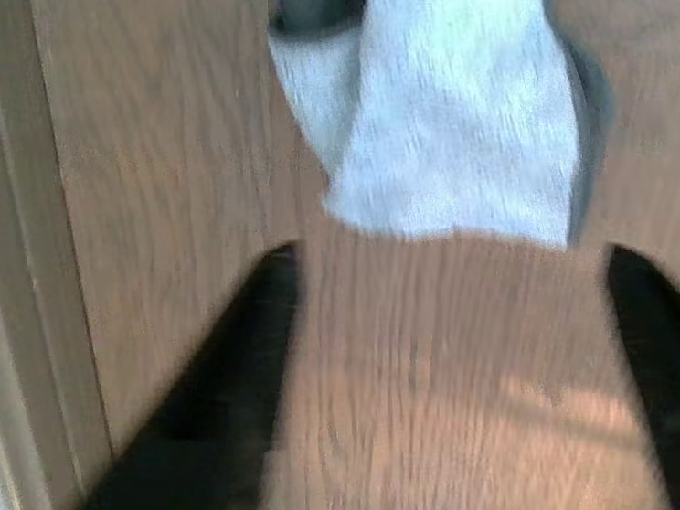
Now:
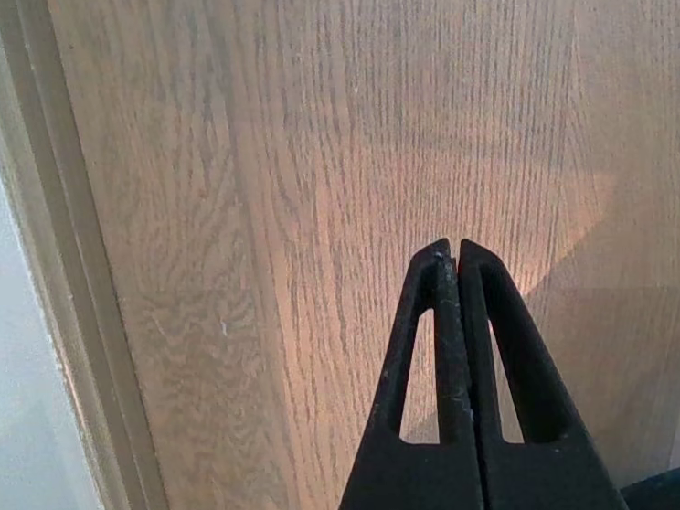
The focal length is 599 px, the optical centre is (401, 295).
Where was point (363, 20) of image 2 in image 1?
[469, 273]
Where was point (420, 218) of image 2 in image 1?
[501, 494]
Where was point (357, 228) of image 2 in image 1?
[418, 488]
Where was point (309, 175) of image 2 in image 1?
[368, 425]
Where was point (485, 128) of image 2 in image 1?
[607, 416]
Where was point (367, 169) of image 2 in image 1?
[443, 432]
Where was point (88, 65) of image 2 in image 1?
[108, 269]
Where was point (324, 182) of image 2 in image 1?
[386, 436]
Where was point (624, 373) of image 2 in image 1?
out of view
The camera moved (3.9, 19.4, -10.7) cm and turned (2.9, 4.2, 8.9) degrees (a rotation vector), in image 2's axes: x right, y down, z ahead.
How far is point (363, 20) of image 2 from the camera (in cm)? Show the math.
Same point in image 1: (469, 273)
Lens distortion: small
Corrected for the turn = (469, 273) rotated by (-2.9, -4.2, -8.9) degrees = (423, 296)
Shift in y = 296 − 20 = 276 px
Pixels from centre = 296 − 295 = 1 px
Depth = (focal length × move down − pixels from centre × move ahead) ÷ shift = (599 × 19.4 − 1 × (-10.7)) ÷ 276 = (11620.6 − (-10.7)) ÷ 276 = 11631.3 ÷ 276 = 42.1 cm
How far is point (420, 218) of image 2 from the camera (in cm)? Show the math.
Same point in image 1: (501, 494)
Lens distortion: small
Corrected for the turn = (501, 494) rotated by (-2.9, -4.2, -8.9) degrees = (490, 511)
Shift in y = 511 − 218 = 293 px
Pixels from centre = 511 − 295 = 216 px
Depth = (focal length × move down − pixels from centre × move ahead) ÷ shift = (599 × 19.4 − 216 × (-10.7)) ÷ 293 = (11620.6 − (-2311.2)) ÷ 293 = 13931.8 ÷ 293 = 47.5 cm
